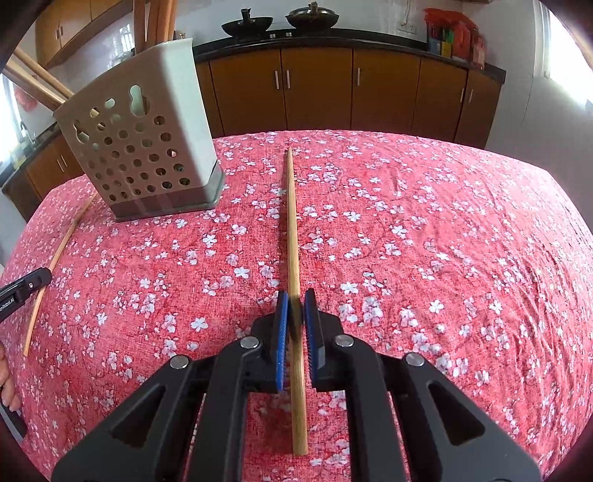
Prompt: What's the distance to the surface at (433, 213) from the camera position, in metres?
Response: 0.175 m

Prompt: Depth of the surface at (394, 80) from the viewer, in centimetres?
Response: 97.7 cm

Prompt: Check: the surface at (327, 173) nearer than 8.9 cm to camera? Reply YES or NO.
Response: NO

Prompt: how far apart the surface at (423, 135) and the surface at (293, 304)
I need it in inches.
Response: 62.8 in

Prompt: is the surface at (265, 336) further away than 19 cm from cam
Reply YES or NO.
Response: NO

